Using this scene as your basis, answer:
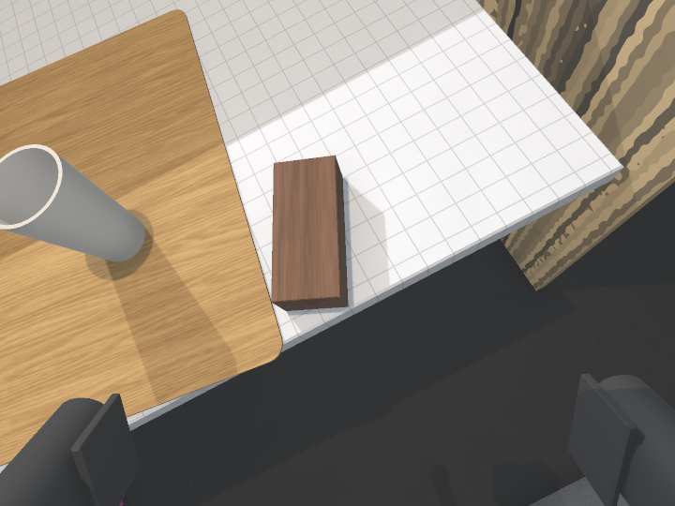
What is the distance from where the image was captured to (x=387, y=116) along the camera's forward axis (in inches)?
15.27

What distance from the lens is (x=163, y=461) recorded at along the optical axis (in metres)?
0.94

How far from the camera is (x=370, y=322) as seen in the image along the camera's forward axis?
0.95m

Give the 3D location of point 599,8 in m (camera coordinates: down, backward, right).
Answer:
(-0.239, -0.409, 0.256)

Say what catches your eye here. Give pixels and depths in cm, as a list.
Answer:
- cup [67, 209]: 29.6 cm
- block [308, 235]: 32.2 cm

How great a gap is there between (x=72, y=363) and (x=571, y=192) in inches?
17.44

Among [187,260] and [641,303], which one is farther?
[641,303]

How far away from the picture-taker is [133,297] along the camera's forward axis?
373mm

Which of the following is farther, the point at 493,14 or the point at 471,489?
the point at 471,489

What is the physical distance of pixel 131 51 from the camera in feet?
1.54

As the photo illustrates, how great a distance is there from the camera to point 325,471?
87.2 cm

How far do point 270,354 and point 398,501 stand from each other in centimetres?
67.0

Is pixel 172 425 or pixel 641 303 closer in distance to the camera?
pixel 641 303

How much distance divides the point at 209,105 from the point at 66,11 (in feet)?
0.88

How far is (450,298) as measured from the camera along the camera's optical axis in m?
0.94

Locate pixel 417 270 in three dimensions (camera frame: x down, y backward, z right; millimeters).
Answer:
(14, -338, 65)

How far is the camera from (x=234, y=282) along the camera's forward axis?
360 mm

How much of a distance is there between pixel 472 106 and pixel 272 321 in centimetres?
25.8
